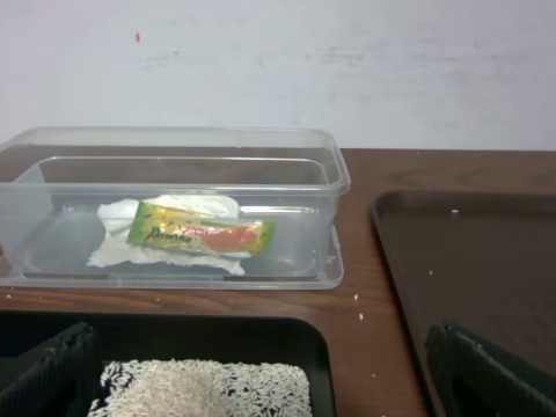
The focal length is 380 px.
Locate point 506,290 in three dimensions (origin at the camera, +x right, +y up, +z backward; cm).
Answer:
(20.5, -7.3, -34.4)

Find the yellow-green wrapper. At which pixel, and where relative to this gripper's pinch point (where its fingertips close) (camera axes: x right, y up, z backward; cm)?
(199, 234), offset (-6.1, 1.2, -22.2)

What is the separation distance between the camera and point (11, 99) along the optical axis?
1.888ft

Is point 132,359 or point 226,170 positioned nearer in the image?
point 132,359

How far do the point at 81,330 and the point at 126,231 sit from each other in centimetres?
23.9

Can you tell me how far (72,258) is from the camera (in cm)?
32.4

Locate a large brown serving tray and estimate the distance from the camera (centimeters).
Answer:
[513,278], 35.8 centimeters

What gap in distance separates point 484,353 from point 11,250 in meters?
0.370

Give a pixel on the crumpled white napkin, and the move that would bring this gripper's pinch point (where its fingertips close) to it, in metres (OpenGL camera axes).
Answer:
(122, 243), offset (-0.129, 0.004, -0.222)

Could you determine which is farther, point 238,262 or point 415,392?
point 238,262

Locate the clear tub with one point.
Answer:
(150,174)

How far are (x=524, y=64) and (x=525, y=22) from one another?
0.058m

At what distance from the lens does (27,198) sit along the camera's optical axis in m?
0.285

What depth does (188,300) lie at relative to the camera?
0.326 m

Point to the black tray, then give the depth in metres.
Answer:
(178,330), 0.262 metres

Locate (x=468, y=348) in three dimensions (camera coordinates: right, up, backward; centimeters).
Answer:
(4.0, -2.9, -8.0)

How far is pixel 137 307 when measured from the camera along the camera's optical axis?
1.039ft

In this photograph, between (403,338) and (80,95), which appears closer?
(403,338)

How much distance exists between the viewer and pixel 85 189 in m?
0.282

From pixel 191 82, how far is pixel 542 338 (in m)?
0.523

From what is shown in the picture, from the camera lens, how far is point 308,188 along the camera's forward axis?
0.944 feet

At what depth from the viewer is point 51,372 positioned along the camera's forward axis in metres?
0.071
